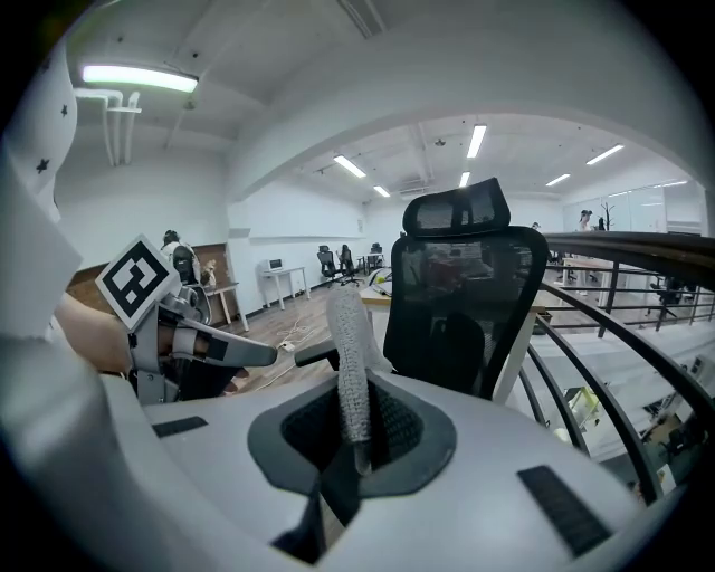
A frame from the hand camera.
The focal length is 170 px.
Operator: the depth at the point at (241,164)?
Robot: Looks like 197.6 cm.
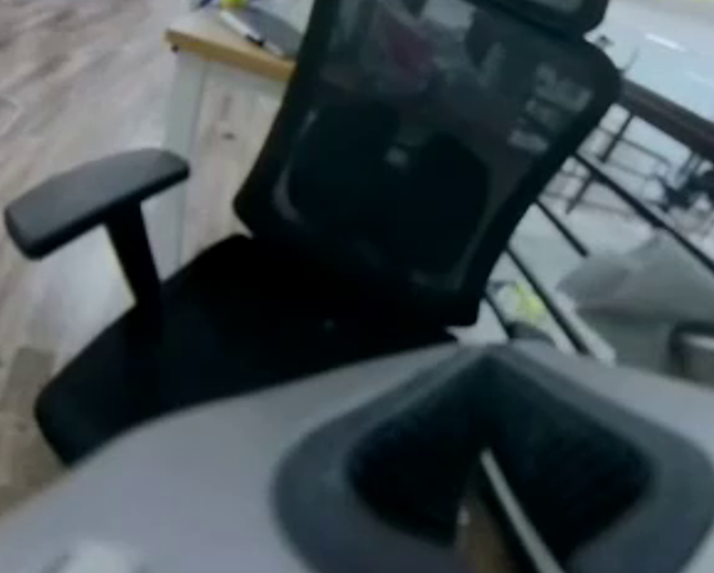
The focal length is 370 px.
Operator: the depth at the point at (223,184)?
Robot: Looks like 150.9 cm.
